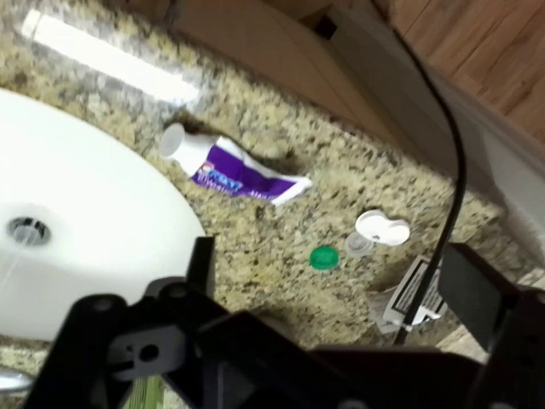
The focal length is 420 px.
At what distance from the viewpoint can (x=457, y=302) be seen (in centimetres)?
15.0

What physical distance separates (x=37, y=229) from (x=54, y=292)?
0.093 meters

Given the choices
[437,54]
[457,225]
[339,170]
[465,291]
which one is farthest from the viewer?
[437,54]

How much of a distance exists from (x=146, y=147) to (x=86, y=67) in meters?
0.081

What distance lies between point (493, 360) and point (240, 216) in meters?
0.353

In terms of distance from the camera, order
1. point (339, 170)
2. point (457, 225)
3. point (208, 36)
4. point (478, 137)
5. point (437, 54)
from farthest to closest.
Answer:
1. point (437, 54)
2. point (478, 137)
3. point (457, 225)
4. point (339, 170)
5. point (208, 36)

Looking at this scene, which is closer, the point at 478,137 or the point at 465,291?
the point at 465,291

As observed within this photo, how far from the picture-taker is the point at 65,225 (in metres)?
0.560

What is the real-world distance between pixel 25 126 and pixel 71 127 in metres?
0.062

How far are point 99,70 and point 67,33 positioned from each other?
3.2 centimetres

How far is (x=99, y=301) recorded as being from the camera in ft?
0.339

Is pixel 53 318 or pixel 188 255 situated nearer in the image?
pixel 188 255

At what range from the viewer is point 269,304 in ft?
1.725

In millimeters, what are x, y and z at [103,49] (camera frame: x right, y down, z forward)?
(-128, -117, 310)

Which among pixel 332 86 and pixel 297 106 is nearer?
pixel 297 106

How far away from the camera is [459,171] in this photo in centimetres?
43.3

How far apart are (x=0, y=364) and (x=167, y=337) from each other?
1.844 feet

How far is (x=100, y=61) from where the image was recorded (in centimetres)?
31.5

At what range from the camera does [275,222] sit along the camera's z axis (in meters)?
0.439

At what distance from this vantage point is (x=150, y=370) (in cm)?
11.5

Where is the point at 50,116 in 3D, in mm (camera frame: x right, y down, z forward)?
(-190, -75, 349)

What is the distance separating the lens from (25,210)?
549 millimetres

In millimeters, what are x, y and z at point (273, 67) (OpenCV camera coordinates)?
(1, -132, 401)
